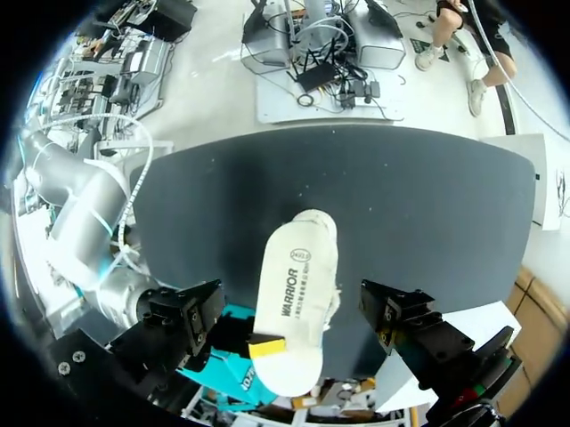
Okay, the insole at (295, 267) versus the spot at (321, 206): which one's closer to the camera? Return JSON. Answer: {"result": "insole at (295, 267)"}
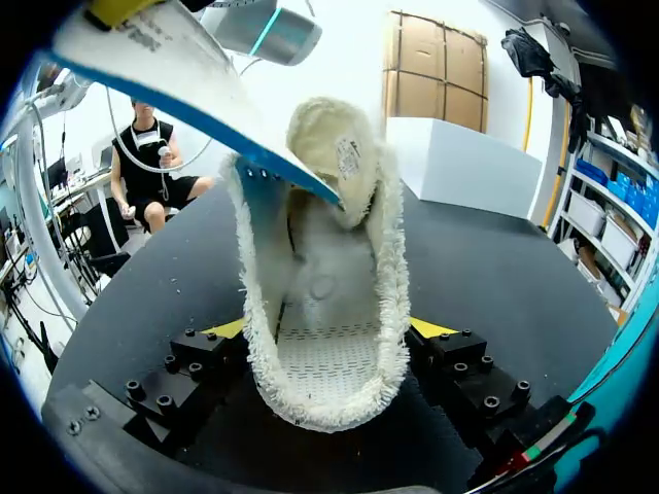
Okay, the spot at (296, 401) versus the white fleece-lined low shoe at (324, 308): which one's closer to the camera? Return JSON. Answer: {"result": "spot at (296, 401)"}
